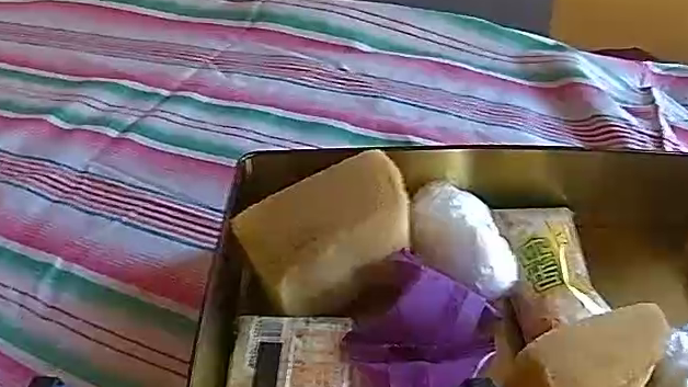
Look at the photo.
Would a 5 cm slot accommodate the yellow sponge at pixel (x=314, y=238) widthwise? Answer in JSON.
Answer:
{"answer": false}
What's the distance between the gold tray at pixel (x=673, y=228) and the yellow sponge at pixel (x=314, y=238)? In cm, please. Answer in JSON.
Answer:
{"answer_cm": 21.9}
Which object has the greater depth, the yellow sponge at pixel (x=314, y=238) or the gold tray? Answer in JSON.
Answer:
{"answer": "gold tray"}
